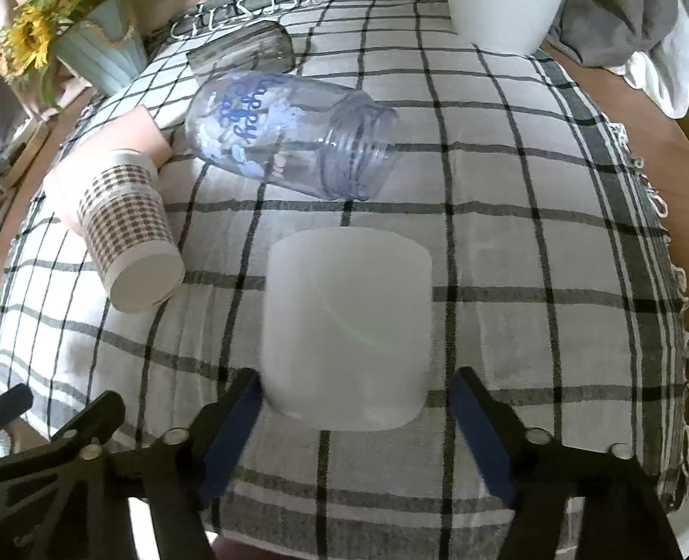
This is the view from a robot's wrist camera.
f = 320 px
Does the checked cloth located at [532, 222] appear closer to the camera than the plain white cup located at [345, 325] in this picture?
no
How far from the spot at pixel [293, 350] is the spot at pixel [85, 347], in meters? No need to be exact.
It's about 0.19 meters.
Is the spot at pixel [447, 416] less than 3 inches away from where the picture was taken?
no
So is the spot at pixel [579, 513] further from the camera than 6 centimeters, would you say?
yes
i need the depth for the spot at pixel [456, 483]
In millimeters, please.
Depth: 119 millimeters.
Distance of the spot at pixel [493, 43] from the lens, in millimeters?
241 millimeters or so.
